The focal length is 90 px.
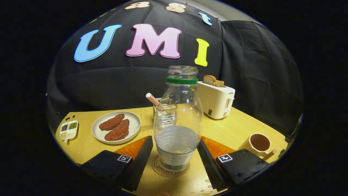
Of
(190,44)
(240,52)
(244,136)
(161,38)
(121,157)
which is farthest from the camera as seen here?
(240,52)

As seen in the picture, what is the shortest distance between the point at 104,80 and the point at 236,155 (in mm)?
593

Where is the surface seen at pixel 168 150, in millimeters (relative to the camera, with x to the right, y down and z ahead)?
(-10, 69, 95)

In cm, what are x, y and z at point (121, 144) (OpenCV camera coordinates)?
(-17.7, 15.6, 20.9)

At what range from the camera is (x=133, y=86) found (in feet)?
1.540

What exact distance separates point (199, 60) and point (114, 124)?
0.773 m

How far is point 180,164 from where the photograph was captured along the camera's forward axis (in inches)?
4.39

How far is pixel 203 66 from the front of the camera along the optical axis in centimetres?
71.3

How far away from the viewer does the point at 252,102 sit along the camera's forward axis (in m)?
0.722

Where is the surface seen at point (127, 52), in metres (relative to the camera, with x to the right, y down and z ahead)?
(-0.283, -0.323, 0.376)

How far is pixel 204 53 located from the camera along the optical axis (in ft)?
2.235

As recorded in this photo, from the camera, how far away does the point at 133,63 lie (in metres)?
0.421

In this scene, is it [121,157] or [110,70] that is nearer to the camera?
[121,157]

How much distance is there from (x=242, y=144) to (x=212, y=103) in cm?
24.5

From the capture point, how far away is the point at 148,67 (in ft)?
1.568

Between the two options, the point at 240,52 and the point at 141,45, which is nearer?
the point at 141,45

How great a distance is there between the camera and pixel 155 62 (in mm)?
490

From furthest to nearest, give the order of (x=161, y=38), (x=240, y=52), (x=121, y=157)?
1. (x=240, y=52)
2. (x=161, y=38)
3. (x=121, y=157)

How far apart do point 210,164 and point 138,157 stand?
0.084 m

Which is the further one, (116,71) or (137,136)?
(116,71)

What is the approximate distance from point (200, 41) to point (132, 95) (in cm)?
76.9

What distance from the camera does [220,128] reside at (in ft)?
1.088

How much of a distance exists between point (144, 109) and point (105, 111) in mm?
238
